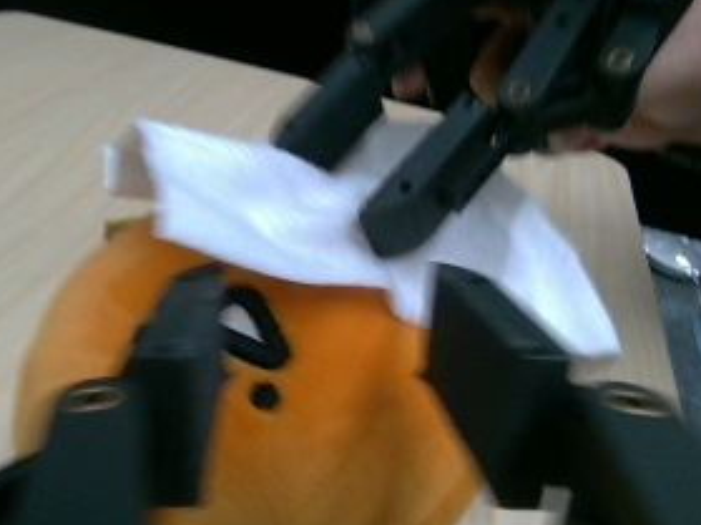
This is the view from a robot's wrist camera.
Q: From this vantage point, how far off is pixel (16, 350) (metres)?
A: 0.20
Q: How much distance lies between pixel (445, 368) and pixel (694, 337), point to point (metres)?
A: 1.53
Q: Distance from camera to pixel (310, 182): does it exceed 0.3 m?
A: Nope.
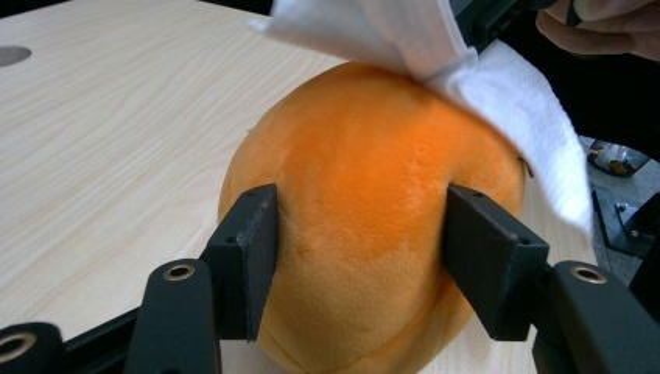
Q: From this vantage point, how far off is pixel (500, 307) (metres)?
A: 0.07
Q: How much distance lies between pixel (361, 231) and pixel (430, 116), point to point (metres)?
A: 0.04
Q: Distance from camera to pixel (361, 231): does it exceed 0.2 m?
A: Nope.
